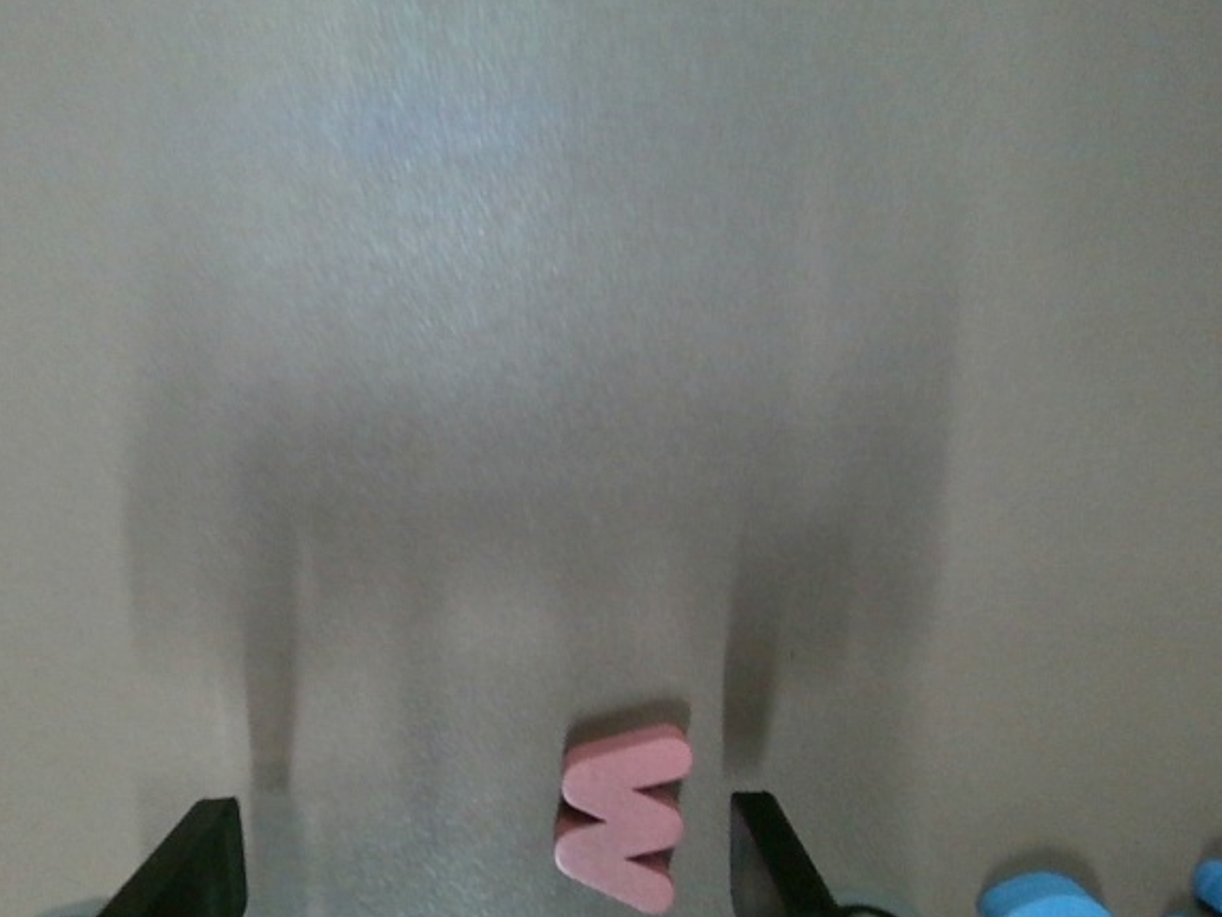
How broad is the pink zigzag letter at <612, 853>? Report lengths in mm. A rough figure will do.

~21 millimeters

